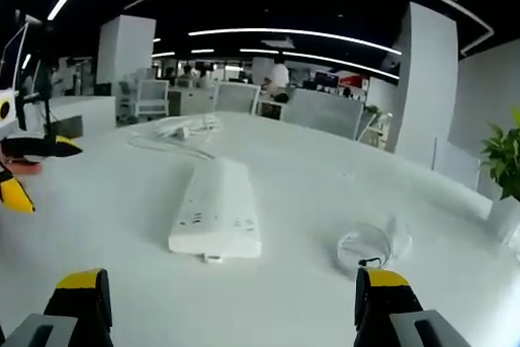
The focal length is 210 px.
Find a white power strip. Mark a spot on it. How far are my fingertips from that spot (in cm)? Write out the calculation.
Where the fingertips would meet: pixel (249, 268), depth ≈ 12.8 cm
White power strip: pixel (217, 224), depth ≈ 20.4 cm
Ahead = object depth − fingertip depth = 20.4 − 12.8 = 7.6 cm
Right of the fingertips ≈ -2.5 cm
Down from the fingertips ≈ -1.4 cm
Total distance = √(ahead² + right² + down²) = √(7.6² + (-2.5)² + (-1.4)²) = 8.1 cm
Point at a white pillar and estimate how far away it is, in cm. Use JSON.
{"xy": [126, 38], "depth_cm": 351.2}
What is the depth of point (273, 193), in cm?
34.5
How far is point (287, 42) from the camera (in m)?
4.050
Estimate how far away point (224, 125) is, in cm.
79.8
